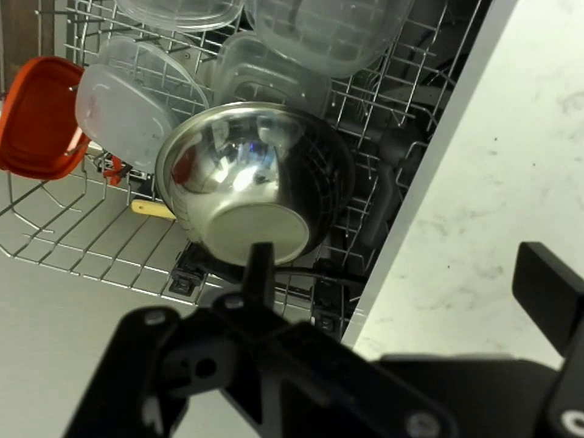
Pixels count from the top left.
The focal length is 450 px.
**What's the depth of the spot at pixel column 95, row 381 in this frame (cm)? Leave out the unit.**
9.0

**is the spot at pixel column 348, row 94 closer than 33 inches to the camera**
Yes

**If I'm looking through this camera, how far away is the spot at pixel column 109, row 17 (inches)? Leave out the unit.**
24.2

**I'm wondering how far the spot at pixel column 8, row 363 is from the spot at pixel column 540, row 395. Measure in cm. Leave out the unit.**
65.3

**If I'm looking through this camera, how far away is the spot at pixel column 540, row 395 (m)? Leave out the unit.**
0.083

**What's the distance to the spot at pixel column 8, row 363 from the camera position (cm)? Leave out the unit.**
57.8

